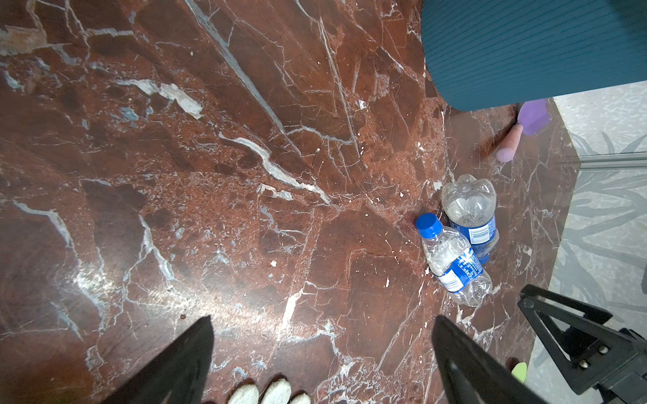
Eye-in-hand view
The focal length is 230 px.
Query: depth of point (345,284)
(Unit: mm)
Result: ~274 mm
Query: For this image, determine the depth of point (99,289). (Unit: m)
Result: ~0.165 m
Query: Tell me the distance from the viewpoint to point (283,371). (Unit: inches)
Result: ~9.5 in
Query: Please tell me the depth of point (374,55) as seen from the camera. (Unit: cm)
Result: ~27.1 cm
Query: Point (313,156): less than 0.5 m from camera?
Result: Yes
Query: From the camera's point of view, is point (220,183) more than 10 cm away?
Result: Yes
